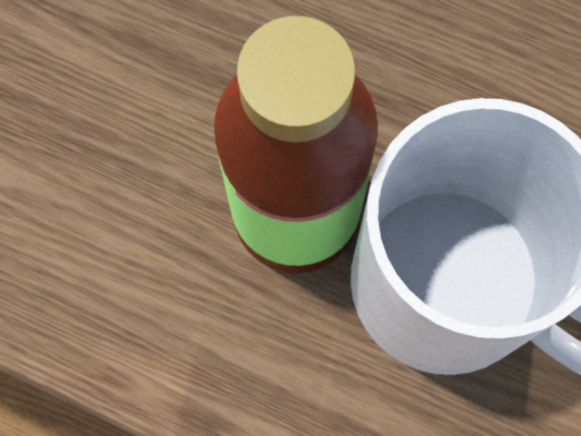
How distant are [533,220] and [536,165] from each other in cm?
4.1

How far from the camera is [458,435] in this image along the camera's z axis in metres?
0.40

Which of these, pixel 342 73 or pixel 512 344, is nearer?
pixel 342 73

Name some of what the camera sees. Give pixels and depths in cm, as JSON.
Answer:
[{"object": "bottle", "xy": [296, 144], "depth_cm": 29.1}]

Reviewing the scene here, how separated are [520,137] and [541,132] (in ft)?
0.04

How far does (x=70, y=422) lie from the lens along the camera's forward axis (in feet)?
3.98

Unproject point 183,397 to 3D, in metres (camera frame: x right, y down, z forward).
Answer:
(-0.039, 0.066, 0.400)

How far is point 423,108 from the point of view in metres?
0.43

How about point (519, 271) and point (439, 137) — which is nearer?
point (439, 137)

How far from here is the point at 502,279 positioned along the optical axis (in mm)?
406

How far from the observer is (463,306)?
40.3 centimetres

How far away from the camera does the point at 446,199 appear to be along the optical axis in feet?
1.36

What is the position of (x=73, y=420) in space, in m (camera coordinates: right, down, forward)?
(-0.242, 0.225, 1.213)

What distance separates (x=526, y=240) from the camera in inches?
15.98

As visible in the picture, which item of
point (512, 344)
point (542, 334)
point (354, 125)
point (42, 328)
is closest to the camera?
point (354, 125)

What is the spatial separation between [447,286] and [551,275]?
0.142 ft

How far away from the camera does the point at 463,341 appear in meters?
0.32

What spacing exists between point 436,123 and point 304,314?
0.365 feet
